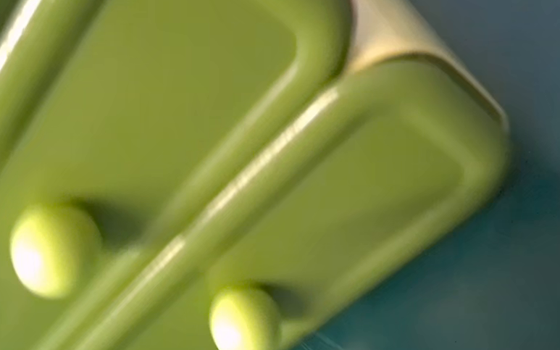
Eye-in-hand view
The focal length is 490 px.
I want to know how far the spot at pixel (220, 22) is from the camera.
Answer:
Somewhere near 10.4cm.
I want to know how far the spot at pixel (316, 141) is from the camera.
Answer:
Somewhere near 12.7cm.
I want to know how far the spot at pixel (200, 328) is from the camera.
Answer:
Somewhere near 17.7cm.
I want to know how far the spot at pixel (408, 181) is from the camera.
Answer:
Somewhere near 14.8cm.
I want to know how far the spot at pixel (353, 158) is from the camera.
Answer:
Somewhere near 13.6cm.
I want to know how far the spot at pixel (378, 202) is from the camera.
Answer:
Somewhere near 15.1cm.
